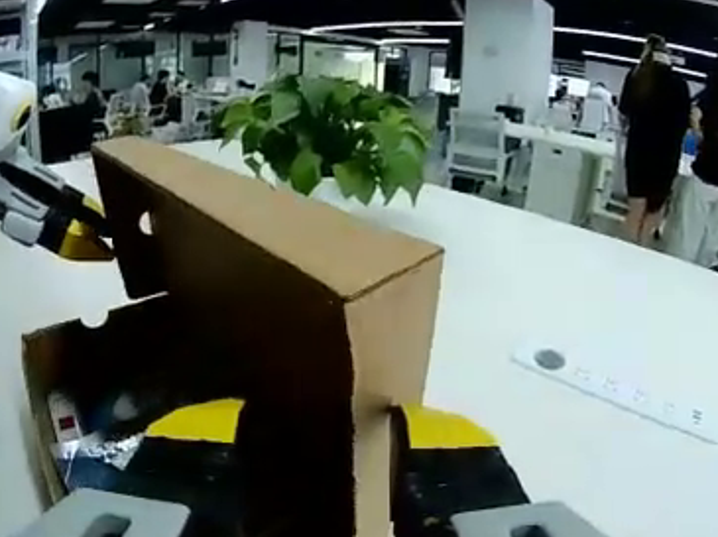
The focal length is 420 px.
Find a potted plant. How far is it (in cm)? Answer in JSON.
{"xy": [311, 126], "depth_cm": 62.7}
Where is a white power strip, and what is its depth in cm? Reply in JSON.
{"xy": [543, 360], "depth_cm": 41.9}
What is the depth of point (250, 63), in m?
5.842
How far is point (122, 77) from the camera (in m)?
5.662
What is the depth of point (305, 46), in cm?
585.6
